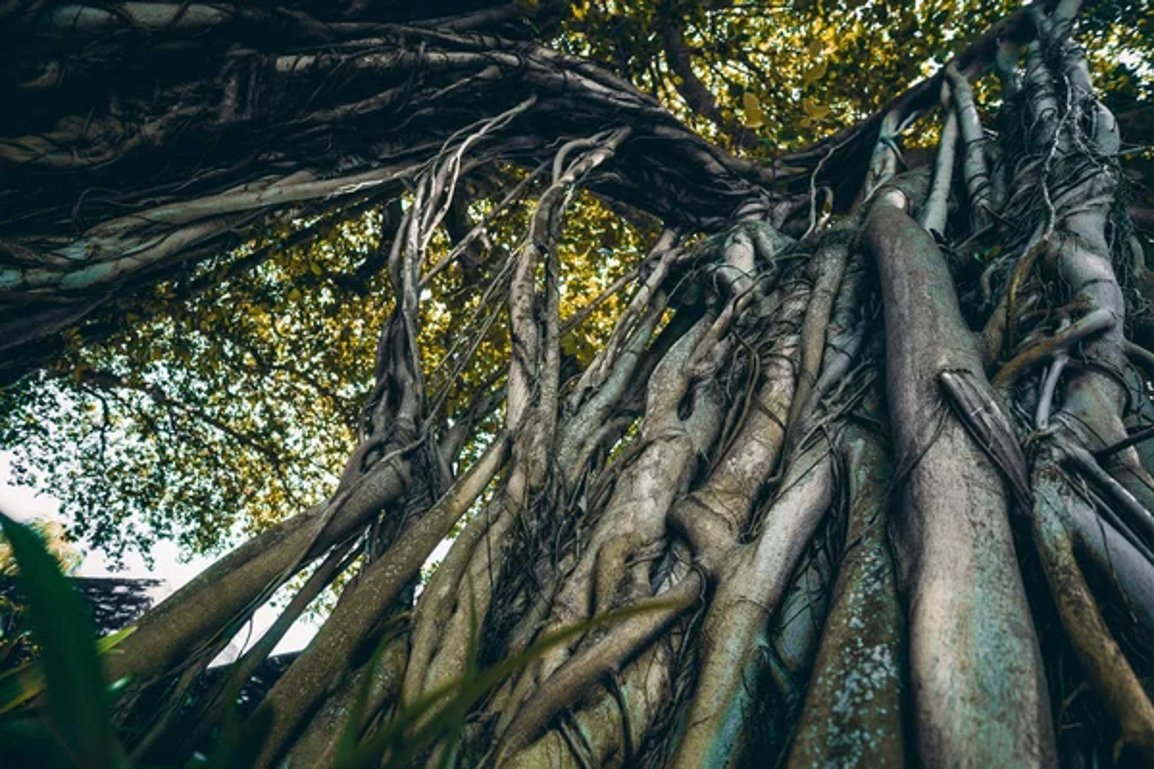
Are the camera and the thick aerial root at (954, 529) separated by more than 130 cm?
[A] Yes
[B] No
[A]
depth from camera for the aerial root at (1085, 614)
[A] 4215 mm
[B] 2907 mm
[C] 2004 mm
[C]
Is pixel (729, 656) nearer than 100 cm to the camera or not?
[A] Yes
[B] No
[B]
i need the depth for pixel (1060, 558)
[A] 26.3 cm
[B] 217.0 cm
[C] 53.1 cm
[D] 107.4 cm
[B]
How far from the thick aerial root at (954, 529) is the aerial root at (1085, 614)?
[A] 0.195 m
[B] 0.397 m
[B]
